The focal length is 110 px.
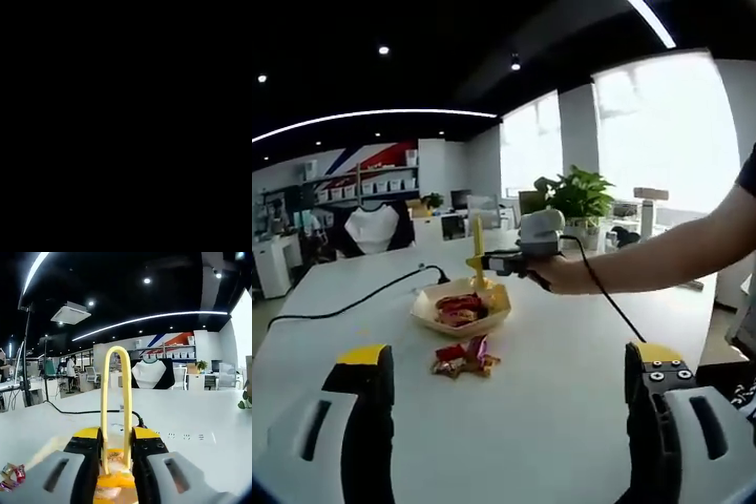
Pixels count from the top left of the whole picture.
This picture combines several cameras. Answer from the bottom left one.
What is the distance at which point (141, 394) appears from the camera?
69.4 centimetres

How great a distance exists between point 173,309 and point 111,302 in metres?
2.031

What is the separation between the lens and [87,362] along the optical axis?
5.442m

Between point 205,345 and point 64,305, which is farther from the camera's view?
point 205,345

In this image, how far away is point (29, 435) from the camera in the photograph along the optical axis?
7.44 inches

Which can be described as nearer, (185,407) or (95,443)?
(95,443)

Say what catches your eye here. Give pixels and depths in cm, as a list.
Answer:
- power strip (186, 436): 22.1 cm

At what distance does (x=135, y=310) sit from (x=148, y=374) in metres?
3.168

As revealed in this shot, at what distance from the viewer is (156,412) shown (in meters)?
0.399

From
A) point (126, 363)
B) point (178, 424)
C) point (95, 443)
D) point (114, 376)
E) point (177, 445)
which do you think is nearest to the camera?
point (95, 443)

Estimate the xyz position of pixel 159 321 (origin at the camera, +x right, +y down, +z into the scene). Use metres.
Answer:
(1.460, -2.345, 4.059)

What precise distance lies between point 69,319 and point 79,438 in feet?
11.602

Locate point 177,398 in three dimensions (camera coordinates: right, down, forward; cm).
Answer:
(28.7, 11.1, 55.8)

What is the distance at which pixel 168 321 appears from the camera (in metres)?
4.034

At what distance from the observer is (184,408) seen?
1.329ft

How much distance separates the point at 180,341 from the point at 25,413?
17.043 feet

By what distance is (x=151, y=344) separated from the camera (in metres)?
5.029

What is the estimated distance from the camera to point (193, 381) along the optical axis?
2.084 meters
